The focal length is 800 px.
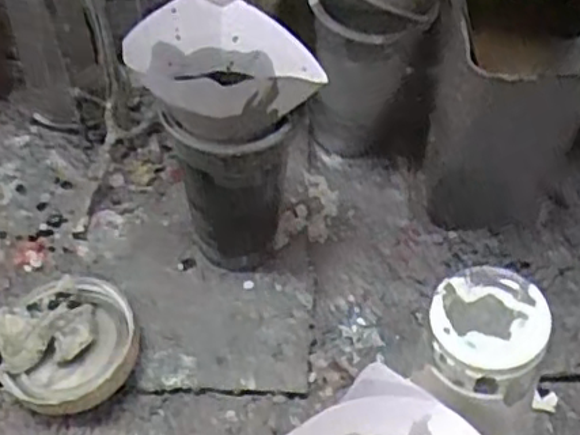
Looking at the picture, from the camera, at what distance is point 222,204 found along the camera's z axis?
536 millimetres

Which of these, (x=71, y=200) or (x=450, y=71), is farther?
(x=71, y=200)

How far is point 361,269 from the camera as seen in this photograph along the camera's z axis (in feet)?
2.03

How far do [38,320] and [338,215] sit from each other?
25.0cm

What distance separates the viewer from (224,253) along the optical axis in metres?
0.59

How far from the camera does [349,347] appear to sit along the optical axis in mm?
590

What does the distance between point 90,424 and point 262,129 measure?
0.796 ft

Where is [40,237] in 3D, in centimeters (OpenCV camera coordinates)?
(-19.6, 1.5, 61.7)

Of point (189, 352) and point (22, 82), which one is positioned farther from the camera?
point (22, 82)

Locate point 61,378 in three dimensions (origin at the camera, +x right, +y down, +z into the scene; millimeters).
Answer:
(-157, 111, 537)

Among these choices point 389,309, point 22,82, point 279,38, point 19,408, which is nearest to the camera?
point 279,38

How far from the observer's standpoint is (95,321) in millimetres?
552

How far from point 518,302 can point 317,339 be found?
0.19 m

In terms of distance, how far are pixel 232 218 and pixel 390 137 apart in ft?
0.60

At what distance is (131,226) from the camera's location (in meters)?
0.63

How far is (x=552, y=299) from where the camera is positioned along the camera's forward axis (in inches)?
23.82

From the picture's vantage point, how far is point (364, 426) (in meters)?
0.42

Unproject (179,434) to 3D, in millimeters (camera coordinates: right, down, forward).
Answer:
(-77, 153, 553)

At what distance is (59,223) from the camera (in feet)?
2.04

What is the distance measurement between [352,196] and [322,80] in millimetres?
195

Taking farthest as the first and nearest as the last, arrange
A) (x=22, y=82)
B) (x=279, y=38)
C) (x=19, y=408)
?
(x=22, y=82) > (x=19, y=408) > (x=279, y=38)

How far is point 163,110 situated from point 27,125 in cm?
23.2

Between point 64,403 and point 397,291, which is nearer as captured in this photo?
point 64,403
